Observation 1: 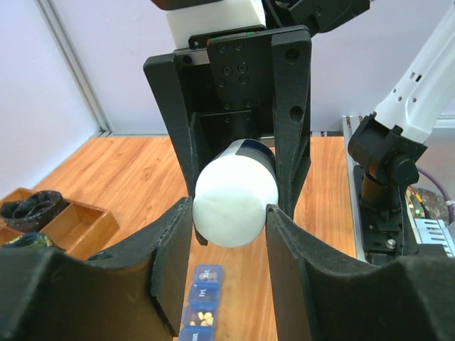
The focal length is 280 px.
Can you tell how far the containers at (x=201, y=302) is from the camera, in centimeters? 35.1 cm.
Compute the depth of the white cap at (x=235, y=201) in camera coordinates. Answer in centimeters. 14.1 cm.
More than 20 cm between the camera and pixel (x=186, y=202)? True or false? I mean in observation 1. False.
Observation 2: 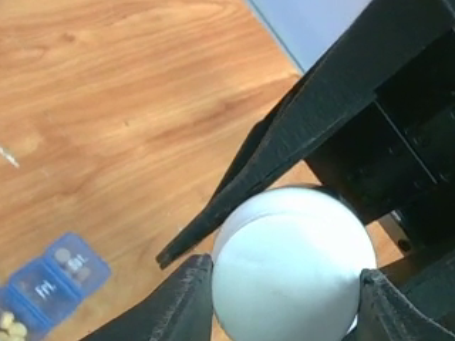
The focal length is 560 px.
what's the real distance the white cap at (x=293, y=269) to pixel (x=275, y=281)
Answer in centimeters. 0.6 cm.
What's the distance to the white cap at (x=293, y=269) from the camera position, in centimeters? 14.0 cm.
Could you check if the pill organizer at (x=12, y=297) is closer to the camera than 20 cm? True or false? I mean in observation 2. False.
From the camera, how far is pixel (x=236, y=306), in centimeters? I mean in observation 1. 36.2 cm.
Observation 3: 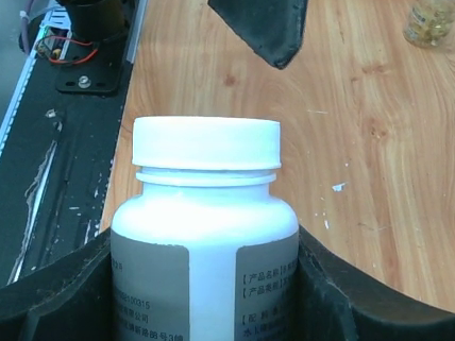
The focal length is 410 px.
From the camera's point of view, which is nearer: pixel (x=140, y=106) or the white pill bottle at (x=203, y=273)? The white pill bottle at (x=203, y=273).
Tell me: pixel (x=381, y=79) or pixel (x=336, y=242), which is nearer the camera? Pixel (x=336, y=242).
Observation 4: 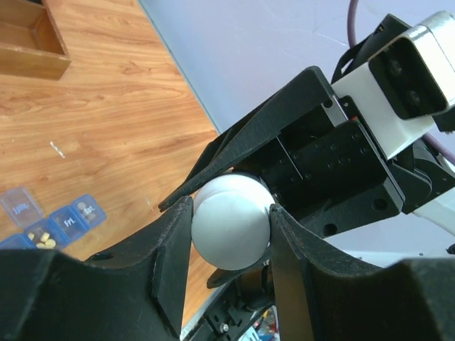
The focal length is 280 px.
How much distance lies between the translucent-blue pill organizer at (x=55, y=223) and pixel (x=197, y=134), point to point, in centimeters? 36.3 cm.
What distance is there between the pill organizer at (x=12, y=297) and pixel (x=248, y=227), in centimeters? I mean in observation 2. 23.6 cm.
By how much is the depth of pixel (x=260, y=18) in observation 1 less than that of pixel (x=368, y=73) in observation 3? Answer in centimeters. 31.1 cm.
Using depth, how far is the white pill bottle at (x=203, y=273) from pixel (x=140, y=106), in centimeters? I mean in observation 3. 38.9 cm.
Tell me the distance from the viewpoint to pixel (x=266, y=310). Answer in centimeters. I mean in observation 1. 35.2 cm.
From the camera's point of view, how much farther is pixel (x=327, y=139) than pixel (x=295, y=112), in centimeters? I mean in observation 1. 46.7 cm.
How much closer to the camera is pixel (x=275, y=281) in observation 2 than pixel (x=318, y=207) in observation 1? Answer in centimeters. 33.5 cm.
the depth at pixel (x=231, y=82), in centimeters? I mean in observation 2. 58.6 cm.
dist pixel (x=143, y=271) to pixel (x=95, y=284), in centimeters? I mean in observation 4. 2.1 cm.
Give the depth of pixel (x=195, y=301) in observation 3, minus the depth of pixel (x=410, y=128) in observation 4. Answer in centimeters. -7.3 cm.
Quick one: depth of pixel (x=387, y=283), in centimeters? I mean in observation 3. 35.5 cm.
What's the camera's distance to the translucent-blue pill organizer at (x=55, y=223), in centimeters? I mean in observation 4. 31.0 cm.
